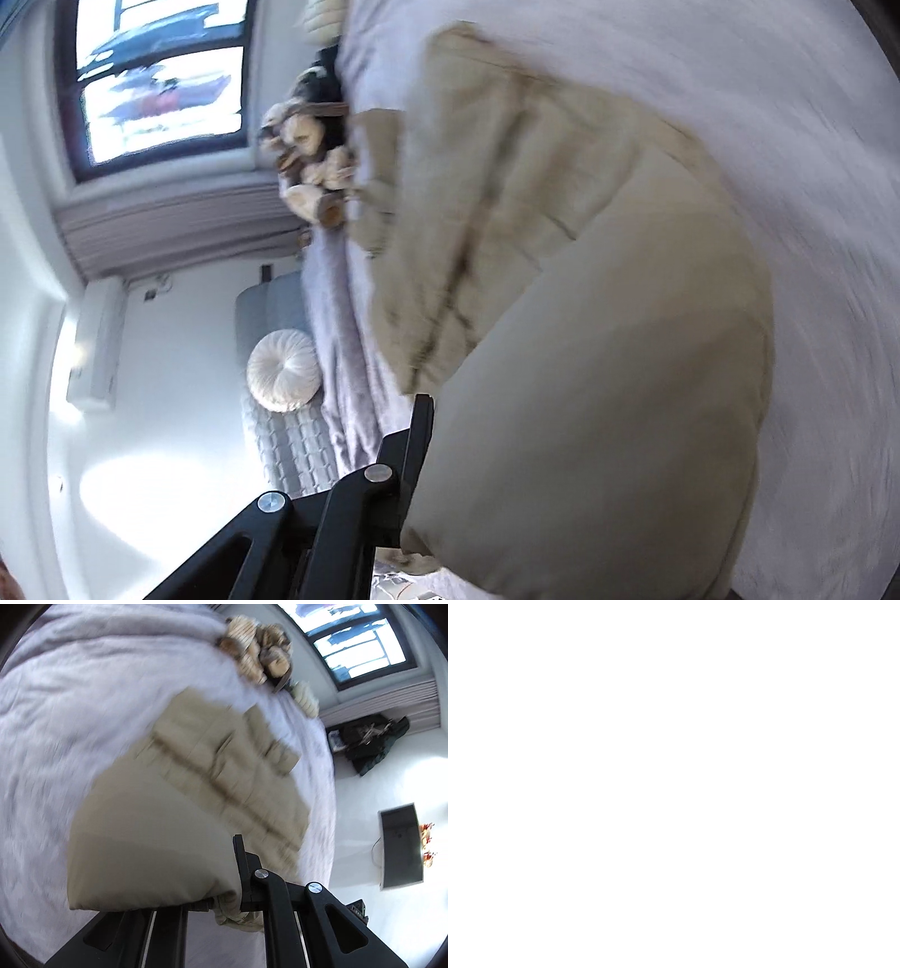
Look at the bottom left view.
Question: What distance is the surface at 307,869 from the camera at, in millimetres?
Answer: About 560 millimetres

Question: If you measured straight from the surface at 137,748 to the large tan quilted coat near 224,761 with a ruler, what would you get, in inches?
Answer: About 6.6 inches

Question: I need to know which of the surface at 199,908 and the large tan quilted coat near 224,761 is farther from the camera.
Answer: The large tan quilted coat near 224,761

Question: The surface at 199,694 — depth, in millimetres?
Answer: About 337 millimetres

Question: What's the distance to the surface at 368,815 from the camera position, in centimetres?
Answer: About 127.2 centimetres

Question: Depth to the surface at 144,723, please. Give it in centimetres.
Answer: About 28.8 centimetres

